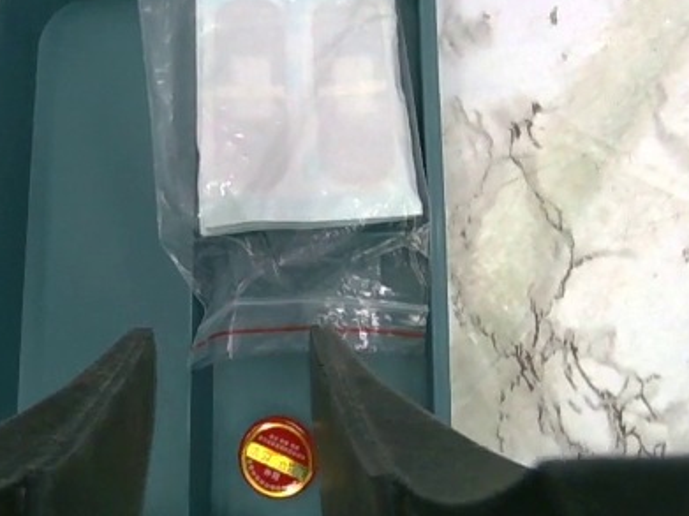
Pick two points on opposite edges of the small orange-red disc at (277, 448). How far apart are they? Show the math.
True span ≈ 2.5 cm
Endpoints: (277, 418), (277, 497)
Apparent span = 497 - 418 = 79 px
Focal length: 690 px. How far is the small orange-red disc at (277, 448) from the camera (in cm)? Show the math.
Distance from the camera = focal length · true span / apparent span = 690 · 2.5 / 79 = 21.8 cm
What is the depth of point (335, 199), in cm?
21.1
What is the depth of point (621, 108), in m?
0.226
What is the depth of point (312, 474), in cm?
22.1
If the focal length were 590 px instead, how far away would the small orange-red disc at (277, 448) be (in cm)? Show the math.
Distance from the camera = focal length · true span / apparent span = 590 · 2.5 / 79 = 18.7 cm
